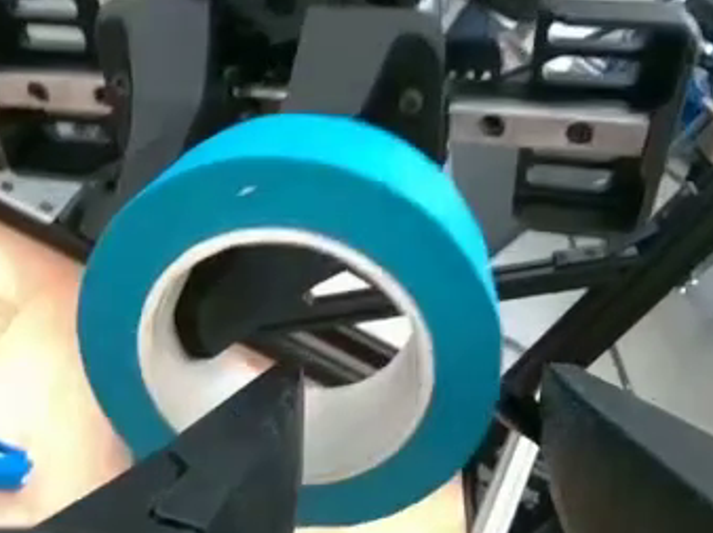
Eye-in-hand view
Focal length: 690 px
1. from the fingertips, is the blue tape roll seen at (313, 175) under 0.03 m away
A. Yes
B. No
B.
